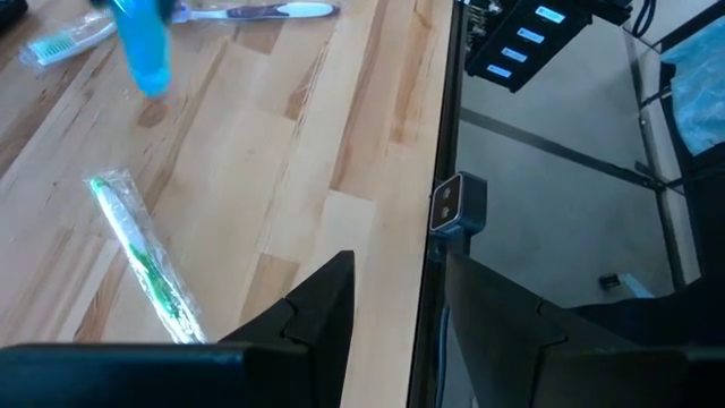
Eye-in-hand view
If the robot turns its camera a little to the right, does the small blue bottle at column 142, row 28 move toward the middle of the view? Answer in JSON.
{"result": "no"}

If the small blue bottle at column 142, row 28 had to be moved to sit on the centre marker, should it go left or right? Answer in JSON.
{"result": "right"}

